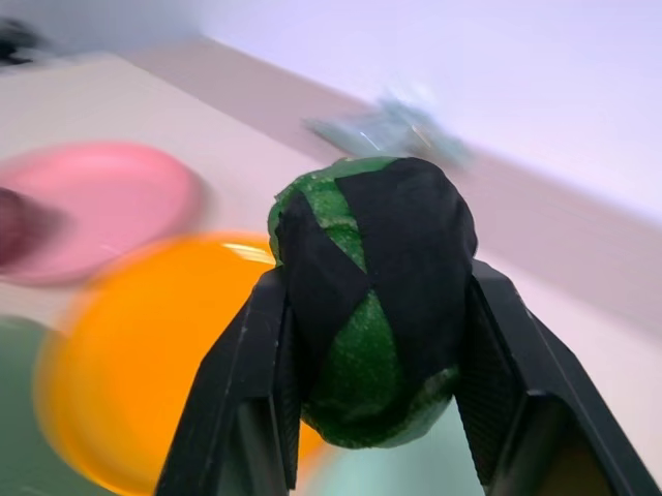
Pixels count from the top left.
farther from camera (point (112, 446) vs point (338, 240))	point (112, 446)
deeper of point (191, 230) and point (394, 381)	point (191, 230)
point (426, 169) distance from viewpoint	3.1 inches
